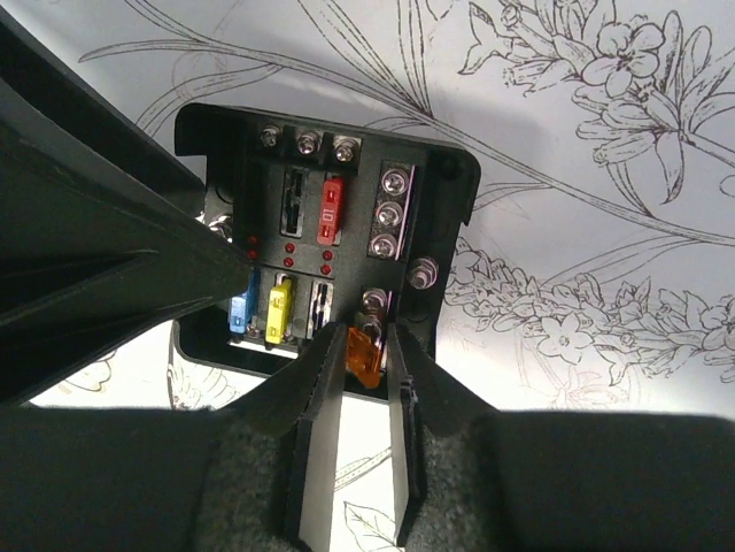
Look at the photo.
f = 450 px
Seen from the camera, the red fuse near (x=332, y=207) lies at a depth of 13 cm.
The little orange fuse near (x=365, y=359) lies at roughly 15 cm from the camera.
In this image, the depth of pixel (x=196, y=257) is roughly 12 cm.
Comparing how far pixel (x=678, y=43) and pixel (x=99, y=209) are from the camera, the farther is pixel (x=678, y=43).
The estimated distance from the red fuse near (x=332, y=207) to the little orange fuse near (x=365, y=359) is 5 cm.
